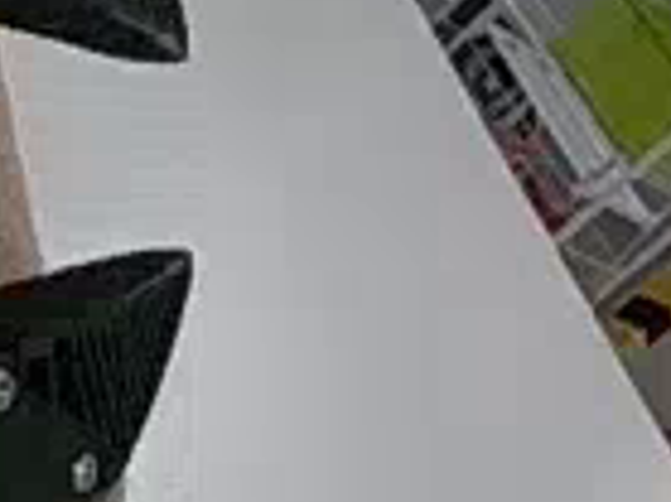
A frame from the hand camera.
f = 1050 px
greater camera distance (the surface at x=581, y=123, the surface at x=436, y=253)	surface at x=581, y=123
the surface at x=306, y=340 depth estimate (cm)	40.2
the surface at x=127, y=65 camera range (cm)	44.7
